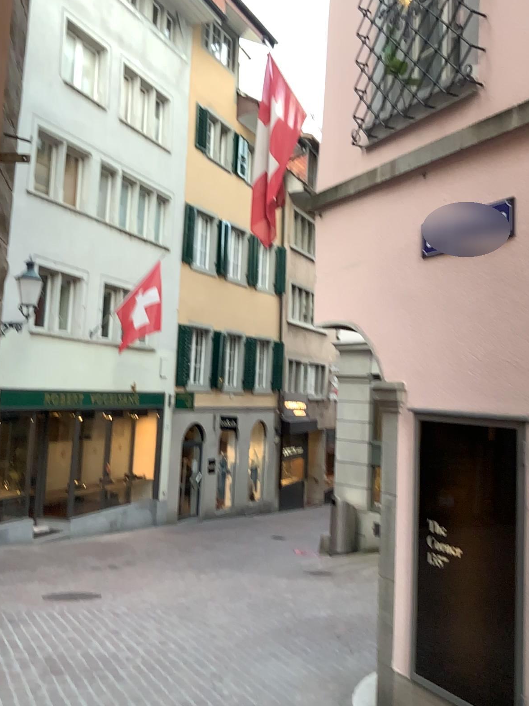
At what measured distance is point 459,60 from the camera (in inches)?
165

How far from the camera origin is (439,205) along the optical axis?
434 centimetres

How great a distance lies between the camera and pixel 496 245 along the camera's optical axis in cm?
388

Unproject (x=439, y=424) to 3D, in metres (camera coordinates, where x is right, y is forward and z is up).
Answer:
(1.02, 4.22, -0.41)

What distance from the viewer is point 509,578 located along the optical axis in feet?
12.0

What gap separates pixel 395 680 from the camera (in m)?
4.49

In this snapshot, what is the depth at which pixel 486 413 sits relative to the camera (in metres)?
3.86

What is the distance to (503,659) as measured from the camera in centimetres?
369

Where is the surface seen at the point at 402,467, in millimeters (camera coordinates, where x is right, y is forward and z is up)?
(863, 4544, -717)

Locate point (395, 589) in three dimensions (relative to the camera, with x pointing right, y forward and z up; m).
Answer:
(0.81, 4.52, -1.46)

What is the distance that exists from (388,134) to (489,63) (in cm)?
89

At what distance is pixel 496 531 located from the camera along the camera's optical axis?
3.75m

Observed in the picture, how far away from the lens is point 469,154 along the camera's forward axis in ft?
13.5
